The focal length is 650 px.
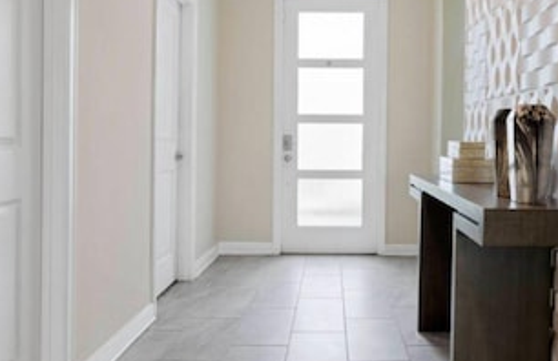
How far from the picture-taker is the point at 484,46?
133 inches

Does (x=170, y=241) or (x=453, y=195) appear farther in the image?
(x=170, y=241)

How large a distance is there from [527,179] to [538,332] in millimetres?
652

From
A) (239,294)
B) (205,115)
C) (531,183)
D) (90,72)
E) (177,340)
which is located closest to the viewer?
(531,183)

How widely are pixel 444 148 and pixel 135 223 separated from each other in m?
2.30

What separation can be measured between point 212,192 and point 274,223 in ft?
1.95

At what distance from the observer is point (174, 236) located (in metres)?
4.55

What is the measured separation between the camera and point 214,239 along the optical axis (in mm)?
5419

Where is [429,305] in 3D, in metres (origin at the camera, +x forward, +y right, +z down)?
(3.34, 0.79, 0.65)

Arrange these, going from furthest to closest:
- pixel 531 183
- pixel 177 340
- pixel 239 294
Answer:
pixel 239 294, pixel 177 340, pixel 531 183

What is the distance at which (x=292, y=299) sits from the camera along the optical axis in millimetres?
4008

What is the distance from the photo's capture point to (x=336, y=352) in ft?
9.83

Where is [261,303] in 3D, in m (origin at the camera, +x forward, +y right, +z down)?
(3.94, -0.09, 0.73)

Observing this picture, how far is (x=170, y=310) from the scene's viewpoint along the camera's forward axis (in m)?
3.82

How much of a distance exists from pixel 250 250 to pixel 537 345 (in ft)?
11.3

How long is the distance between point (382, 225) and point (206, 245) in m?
1.46

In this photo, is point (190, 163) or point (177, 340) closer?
point (177, 340)

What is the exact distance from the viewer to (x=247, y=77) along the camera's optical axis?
17.9 feet

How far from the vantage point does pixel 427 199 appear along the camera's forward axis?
3.36 m

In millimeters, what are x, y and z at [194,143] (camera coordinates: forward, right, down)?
(4614, -580, -265)

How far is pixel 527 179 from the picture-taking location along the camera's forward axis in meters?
2.07

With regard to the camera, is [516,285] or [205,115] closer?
[516,285]

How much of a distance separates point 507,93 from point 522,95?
24 centimetres
